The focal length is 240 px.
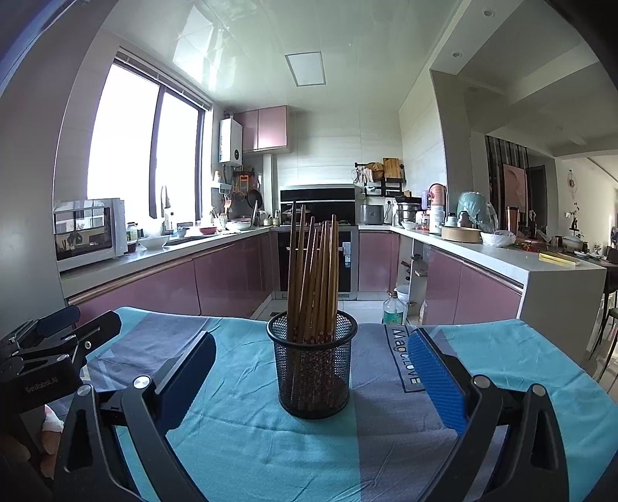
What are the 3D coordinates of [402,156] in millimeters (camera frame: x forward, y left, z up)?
(2494, -1104, 1337)

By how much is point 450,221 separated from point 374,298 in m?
1.286

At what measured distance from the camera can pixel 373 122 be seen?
7.990 ft

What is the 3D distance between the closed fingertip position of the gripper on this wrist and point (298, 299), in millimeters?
127

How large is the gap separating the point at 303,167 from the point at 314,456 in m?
2.881

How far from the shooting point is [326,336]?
23.6cm

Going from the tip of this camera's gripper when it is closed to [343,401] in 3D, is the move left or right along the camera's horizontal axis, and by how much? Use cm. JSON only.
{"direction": "right", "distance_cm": 3.3}

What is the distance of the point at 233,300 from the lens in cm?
154.6

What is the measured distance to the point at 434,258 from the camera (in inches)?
45.17

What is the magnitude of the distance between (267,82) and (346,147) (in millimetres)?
1231

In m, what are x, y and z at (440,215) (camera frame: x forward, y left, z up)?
(1.507, -0.935, 0.376)

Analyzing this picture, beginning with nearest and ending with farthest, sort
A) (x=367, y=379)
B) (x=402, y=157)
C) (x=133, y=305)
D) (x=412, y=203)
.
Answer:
(x=367, y=379) < (x=133, y=305) < (x=412, y=203) < (x=402, y=157)

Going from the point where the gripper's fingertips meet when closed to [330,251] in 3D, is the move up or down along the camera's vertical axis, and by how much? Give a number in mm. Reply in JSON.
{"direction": "up", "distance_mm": 54}

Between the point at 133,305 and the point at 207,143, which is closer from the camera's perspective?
the point at 133,305

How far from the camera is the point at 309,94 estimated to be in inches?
80.18

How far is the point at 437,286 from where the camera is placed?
3.672ft

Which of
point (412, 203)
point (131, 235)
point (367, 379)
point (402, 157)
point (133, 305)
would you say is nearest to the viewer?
point (367, 379)

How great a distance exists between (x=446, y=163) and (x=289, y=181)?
185.3 centimetres

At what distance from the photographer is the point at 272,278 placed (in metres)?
2.485

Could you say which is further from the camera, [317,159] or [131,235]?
[317,159]

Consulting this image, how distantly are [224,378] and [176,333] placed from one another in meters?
0.165

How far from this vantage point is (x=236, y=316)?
5.286ft

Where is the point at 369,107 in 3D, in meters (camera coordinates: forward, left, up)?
(2.315, -0.697, 1.908)

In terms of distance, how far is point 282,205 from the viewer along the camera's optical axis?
2.710m

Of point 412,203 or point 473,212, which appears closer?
point 473,212

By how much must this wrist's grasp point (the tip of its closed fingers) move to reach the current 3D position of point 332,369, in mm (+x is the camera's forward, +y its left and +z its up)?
(69, -18, -55)

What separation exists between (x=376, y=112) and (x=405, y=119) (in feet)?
1.374
